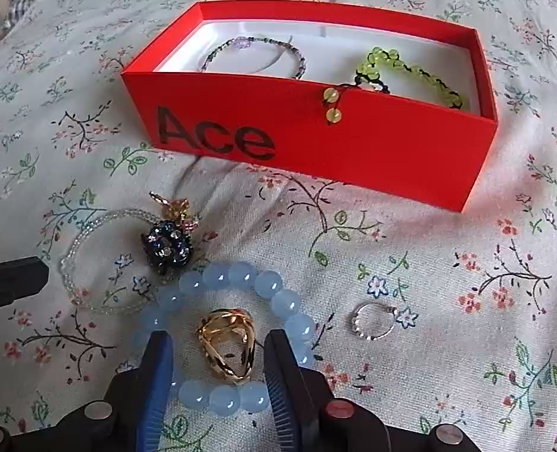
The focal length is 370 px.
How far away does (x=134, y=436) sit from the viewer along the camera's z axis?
65mm

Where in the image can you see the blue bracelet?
(236,299)

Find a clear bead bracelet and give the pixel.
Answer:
(93, 264)

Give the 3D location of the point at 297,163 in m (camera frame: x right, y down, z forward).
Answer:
(0.010, -0.031, 0.182)

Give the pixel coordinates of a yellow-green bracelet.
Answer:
[409, 73]

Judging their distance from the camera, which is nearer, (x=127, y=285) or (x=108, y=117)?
(x=127, y=285)

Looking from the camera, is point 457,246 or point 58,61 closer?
point 457,246

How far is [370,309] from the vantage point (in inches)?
5.68

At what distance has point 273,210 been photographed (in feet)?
0.556

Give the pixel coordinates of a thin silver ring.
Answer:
(375,321)

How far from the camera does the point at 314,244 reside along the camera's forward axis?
0.515 feet

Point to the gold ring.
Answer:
(227,344)

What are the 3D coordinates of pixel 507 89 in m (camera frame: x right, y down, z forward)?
(0.176, -0.102, 0.224)

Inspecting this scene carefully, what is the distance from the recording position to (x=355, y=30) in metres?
0.190

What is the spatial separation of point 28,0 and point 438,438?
84.4 cm

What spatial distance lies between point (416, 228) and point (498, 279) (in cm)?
4.7

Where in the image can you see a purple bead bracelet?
(260, 58)

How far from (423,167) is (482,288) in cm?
5.9

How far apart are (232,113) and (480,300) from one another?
5.54 inches

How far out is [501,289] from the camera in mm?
144

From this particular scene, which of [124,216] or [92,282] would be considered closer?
[92,282]

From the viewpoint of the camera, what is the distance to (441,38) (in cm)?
17.7

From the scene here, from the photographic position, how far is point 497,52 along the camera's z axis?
0.278 metres
